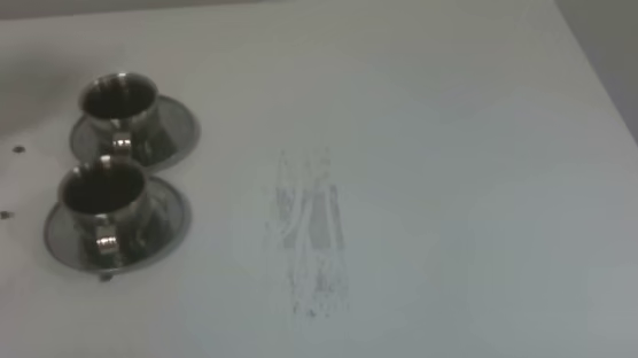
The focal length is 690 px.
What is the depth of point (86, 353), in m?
0.421
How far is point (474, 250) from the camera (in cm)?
48.2
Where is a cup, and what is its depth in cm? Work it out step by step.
Pixel: (103, 194)
Edge pixels: (92, 163), (130, 259)
Size in pixels = sqrt((130 - 92)^2 + (259 - 163)^2) = 103 px
Actual size: about 7.0 cm
Distance from the camera = focal length * actual size / size in pixels = 690 * 7.0 / 103 = 46.9 cm
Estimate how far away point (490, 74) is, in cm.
61.7
